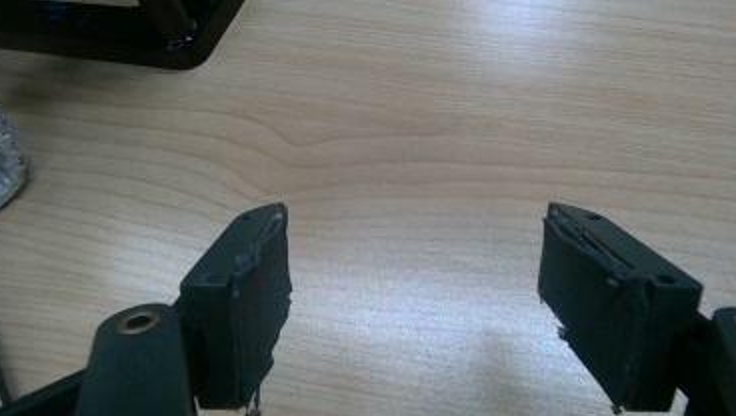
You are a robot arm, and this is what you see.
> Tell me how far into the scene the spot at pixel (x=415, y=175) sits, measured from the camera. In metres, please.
0.177m
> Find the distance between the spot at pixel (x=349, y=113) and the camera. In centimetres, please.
19.7cm
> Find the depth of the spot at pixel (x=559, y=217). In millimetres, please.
92mm
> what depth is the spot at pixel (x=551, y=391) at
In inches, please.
5.2in
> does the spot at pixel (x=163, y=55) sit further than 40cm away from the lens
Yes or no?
no
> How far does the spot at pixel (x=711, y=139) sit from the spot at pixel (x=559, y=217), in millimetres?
127mm
